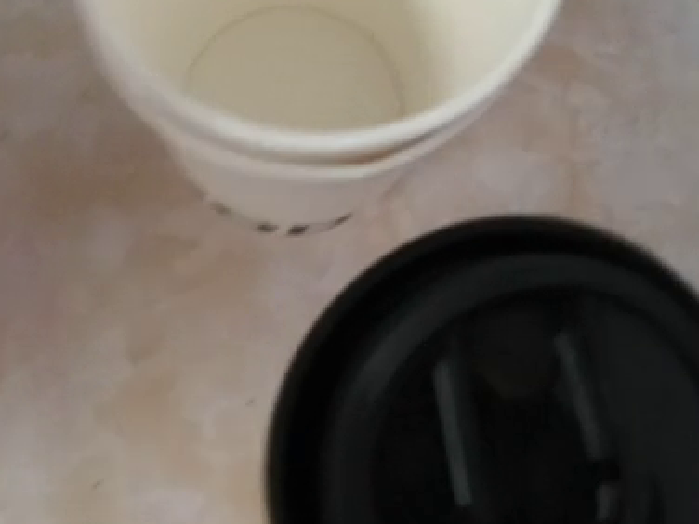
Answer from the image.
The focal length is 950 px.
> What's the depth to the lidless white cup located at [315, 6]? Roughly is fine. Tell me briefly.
269 mm.
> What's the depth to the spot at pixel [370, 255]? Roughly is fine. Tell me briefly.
276 mm.
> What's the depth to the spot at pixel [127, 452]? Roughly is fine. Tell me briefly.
258 mm.
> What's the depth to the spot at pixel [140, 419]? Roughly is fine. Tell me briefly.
260 mm.
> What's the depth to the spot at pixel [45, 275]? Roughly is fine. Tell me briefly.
265 mm.
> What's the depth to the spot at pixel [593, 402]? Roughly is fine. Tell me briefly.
151 mm.
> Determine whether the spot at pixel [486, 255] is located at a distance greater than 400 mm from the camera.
no
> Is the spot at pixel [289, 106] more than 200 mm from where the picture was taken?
yes
